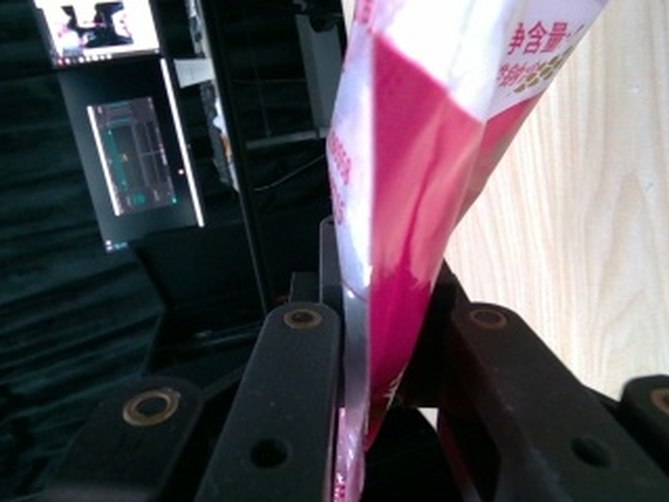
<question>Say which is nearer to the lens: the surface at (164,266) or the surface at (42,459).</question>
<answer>The surface at (164,266).</answer>
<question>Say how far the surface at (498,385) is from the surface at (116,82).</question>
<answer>1.89 metres.</answer>
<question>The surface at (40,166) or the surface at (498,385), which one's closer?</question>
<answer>The surface at (498,385).</answer>
